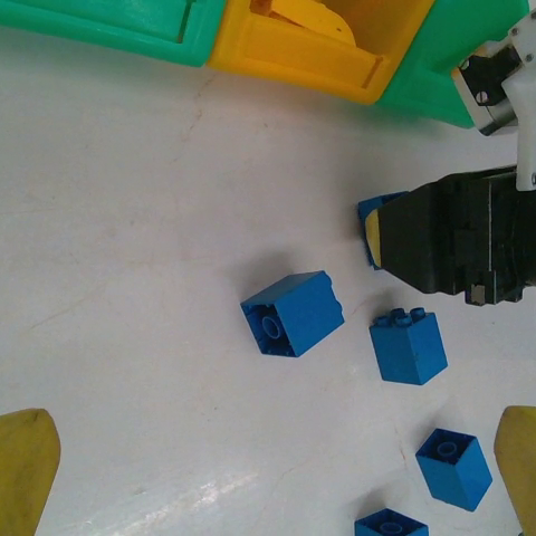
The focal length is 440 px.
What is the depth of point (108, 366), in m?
0.195
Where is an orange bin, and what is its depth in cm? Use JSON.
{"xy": [338, 47], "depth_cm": 23.8}
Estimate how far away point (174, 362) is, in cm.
21.4
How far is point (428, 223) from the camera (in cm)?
22.5
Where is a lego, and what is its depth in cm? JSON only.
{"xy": [292, 315], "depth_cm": 21.9}
